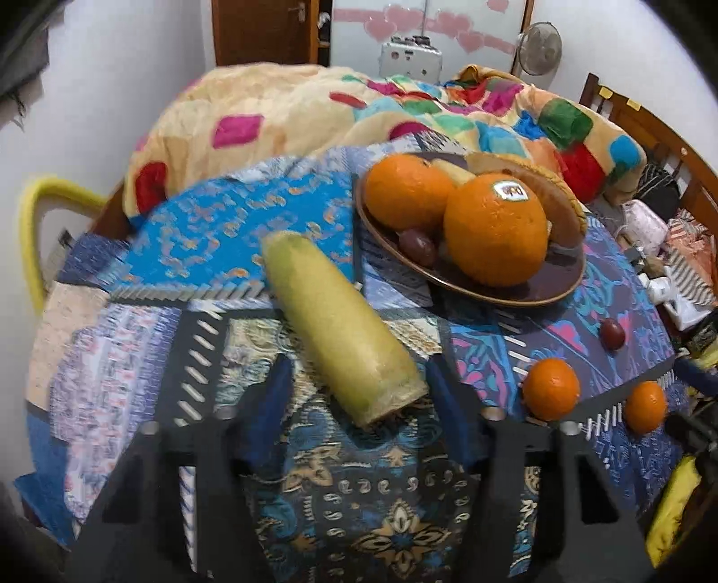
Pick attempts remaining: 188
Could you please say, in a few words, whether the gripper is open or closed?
The gripper is open.
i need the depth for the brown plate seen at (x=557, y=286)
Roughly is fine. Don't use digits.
One hundred fifty-one millimetres.
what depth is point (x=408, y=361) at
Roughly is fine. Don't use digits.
One hundred eight millimetres.
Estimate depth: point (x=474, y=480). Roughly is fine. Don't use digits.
Ninety-eight millimetres.
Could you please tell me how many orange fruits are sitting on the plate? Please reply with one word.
Two
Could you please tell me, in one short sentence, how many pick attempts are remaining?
There are 188 pick attempts remaining.
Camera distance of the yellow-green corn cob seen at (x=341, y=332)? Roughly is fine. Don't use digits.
One hundred twelve millimetres.
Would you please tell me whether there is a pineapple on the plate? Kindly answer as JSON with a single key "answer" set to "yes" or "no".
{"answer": "no"}
